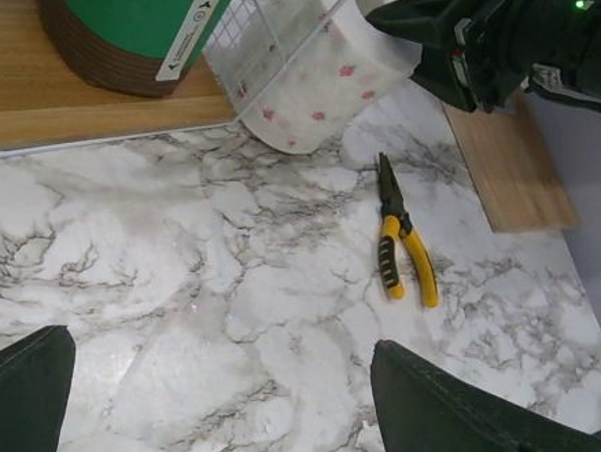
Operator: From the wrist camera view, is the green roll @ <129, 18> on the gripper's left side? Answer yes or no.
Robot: yes
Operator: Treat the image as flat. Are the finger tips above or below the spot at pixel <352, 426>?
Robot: above
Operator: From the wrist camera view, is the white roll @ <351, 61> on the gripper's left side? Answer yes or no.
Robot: no
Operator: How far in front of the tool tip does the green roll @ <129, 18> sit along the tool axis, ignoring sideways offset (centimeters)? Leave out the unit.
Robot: 24.3
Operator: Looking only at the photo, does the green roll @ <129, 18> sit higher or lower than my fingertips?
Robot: higher
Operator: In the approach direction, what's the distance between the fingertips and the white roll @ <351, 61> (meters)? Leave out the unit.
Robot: 0.272
